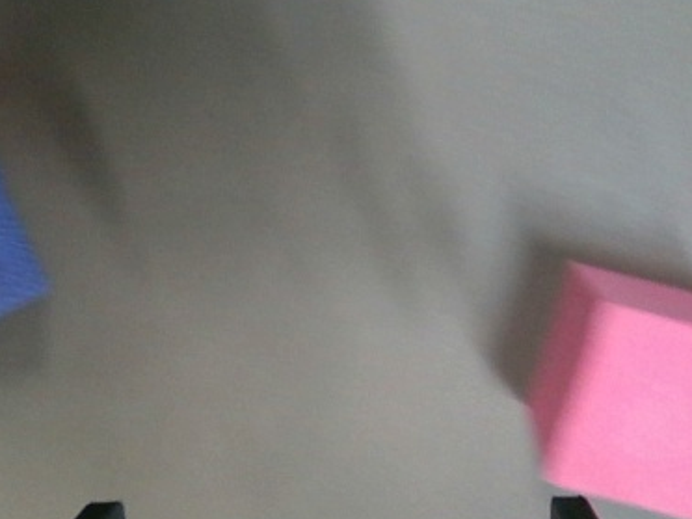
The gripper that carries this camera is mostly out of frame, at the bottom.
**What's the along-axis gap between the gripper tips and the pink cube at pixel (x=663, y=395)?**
about 4.6 cm

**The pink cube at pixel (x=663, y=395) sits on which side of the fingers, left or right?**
right

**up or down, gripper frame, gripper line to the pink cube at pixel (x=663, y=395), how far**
1.0 cm up

